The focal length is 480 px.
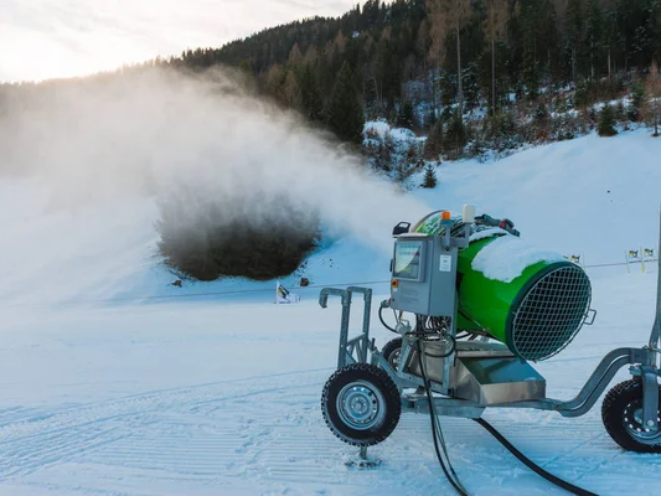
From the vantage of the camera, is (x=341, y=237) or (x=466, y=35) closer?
(x=341, y=237)

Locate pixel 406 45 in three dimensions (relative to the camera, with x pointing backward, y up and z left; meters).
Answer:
(-57.16, 23.95, -8.89)

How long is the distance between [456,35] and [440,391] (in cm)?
4223

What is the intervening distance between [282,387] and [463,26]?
1754 inches

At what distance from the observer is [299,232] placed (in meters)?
19.0

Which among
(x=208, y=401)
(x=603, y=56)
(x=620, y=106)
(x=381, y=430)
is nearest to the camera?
(x=381, y=430)

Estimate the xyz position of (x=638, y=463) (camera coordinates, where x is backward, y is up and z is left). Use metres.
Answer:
(-3.77, -1.65, -2.35)

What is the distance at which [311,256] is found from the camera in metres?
19.8

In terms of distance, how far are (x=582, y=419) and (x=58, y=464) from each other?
4.68 metres

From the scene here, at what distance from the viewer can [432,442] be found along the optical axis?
424cm

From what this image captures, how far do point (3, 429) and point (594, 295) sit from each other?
40.8ft

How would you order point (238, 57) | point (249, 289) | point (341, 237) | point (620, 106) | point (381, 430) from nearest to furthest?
point (381, 430)
point (249, 289)
point (341, 237)
point (620, 106)
point (238, 57)

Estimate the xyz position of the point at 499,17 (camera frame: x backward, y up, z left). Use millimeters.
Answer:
(-46663, 22028, -16110)

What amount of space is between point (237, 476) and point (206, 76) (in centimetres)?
2968

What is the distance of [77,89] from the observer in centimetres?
4809

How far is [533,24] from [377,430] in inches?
2004

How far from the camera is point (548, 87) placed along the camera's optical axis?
135ft

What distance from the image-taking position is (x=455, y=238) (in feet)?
12.5

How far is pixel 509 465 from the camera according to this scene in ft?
12.4

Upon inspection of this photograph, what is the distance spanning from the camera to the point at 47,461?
3.92 meters

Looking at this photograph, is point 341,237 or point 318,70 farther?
point 318,70

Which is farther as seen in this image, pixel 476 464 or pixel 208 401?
pixel 208 401

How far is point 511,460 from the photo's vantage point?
12.7ft
